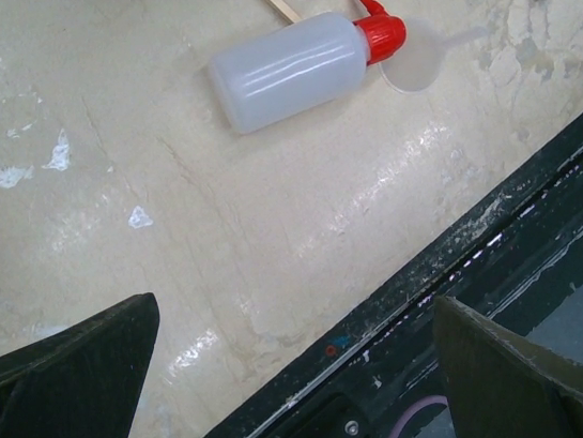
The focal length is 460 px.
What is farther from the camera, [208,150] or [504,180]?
[504,180]

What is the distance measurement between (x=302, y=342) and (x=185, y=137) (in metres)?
0.20

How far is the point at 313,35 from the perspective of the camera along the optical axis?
0.32 metres

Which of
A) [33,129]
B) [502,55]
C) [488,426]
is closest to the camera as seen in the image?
[488,426]

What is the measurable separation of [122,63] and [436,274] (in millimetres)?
322

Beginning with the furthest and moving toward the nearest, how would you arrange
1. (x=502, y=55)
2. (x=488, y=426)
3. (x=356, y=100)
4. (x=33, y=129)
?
(x=502, y=55)
(x=356, y=100)
(x=33, y=129)
(x=488, y=426)

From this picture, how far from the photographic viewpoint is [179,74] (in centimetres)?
35.1

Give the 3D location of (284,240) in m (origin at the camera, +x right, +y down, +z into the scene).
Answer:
(-0.006, 0.018, 0.391)

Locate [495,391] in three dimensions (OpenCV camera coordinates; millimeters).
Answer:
(42, 36, 93)

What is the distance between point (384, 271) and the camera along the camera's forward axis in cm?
41.9

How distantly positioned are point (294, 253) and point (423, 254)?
12.4 cm

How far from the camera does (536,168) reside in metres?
0.44

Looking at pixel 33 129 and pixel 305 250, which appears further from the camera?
pixel 305 250

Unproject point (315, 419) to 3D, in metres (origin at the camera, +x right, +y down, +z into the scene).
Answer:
(0.022, 0.185, 0.422)

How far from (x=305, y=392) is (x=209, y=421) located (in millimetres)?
88

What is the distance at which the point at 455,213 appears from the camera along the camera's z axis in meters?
0.43

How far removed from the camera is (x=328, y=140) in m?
0.39

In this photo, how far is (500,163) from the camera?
43.1 cm

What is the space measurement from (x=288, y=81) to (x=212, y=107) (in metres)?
0.07

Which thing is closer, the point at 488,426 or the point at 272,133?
the point at 488,426

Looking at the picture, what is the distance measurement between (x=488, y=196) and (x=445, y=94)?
10.7cm

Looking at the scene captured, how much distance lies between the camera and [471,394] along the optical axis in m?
0.11

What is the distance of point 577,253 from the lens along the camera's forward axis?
46.2 centimetres
